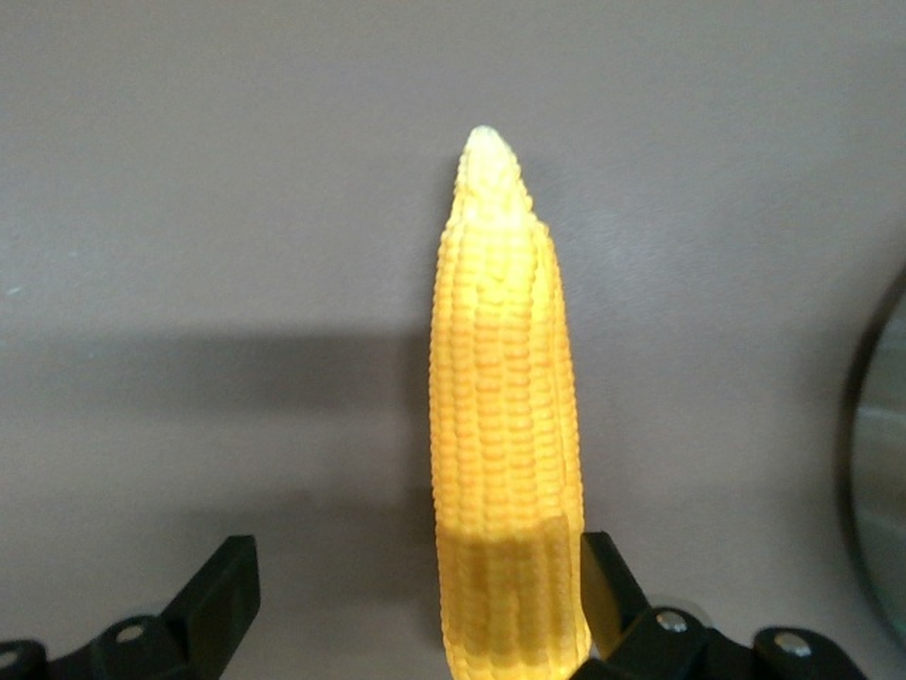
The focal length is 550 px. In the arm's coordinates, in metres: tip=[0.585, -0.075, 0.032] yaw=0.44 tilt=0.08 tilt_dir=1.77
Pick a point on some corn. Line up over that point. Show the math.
Corn: pixel (506, 425)
Spot straight below the gripper: (423, 509)
Error right in the picture ~ 0.025 m
Error up in the picture ~ 0.036 m
Picture right, in the arm's axes = (cos(yaw), sin(yaw)) = (cos(0.44), sin(0.44)) = (0.905, 0.426)
Picture up, in the arm's axes = (-sin(yaw), cos(yaw)) = (-0.426, 0.905)
Move = error right * picture right + error up * picture up = 0.025 * (0.905, 0.426) + 0.036 * (-0.426, 0.905) = (0.007, 0.043) m
Target = tip + move = (0.585, -0.075) + (0.007, 0.043) = (0.592, -0.032) m
Length of the move = sqrt(0.007**2 + 0.043**2) = 0.044 m
Lined up before the move (within 0.02 m)? 0.044 >= 0.02, so no
